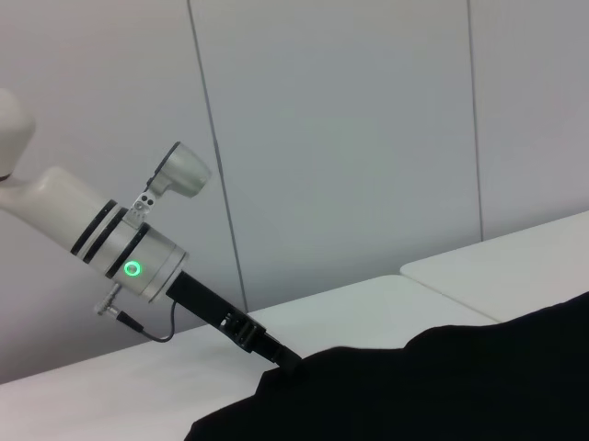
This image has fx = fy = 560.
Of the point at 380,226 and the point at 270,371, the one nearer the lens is the point at 270,371.
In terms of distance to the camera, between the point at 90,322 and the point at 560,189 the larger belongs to the point at 560,189.
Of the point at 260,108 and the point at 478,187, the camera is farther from the point at 478,187.
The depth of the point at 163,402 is 0.55 m.
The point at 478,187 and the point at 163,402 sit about 0.58 m from each other.
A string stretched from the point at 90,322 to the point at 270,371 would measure 0.32 m.
